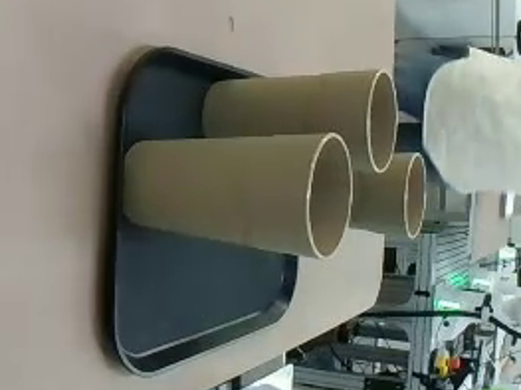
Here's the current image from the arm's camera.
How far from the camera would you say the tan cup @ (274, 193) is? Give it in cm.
I'd estimate 45.8 centimeters.
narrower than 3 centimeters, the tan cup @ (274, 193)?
nope
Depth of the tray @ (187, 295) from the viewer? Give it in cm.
It's 62.5 centimeters away.
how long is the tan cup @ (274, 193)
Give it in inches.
close to 6.5 inches
